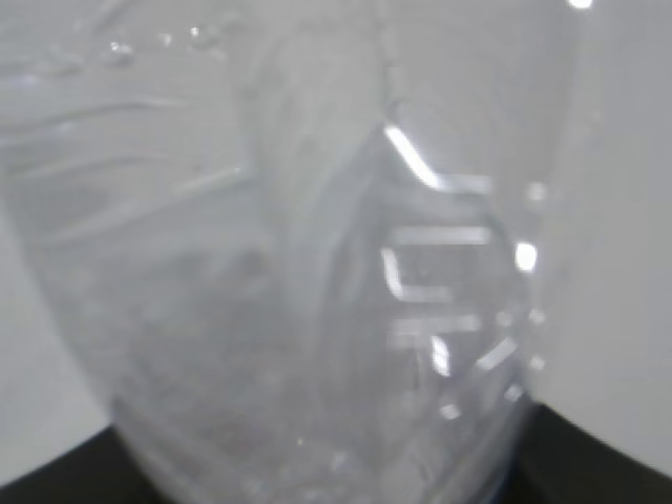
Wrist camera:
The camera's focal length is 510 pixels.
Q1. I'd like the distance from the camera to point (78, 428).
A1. Somewhere near 31.3 centimeters.

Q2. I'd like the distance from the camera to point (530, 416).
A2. Somewhere near 7.9 centimeters.

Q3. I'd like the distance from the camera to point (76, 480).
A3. Somewhere near 6.3 centimeters.

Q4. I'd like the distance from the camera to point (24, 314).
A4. Somewhere near 27.8 centimeters.

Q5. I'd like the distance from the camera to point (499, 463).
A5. Somewhere near 6.9 centimeters.

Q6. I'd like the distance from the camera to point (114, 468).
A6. Somewhere near 6.6 centimeters.

